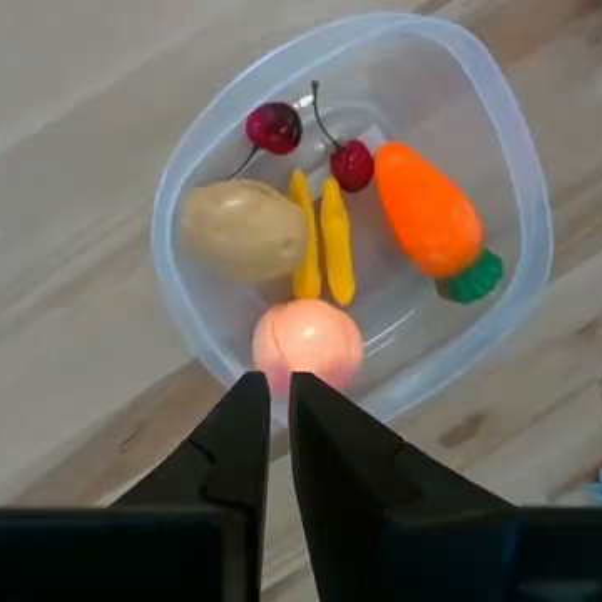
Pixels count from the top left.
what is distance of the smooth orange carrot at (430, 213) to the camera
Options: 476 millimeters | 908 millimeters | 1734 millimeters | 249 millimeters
249 millimeters
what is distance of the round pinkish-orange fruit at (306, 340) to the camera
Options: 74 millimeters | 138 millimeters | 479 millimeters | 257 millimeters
257 millimeters
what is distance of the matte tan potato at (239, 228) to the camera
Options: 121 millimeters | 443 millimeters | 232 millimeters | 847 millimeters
232 millimeters
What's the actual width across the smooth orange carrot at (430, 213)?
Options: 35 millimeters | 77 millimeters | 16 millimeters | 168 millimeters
35 millimeters
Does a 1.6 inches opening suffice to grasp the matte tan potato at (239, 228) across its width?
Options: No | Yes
No
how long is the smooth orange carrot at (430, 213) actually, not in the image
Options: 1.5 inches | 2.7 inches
2.7 inches
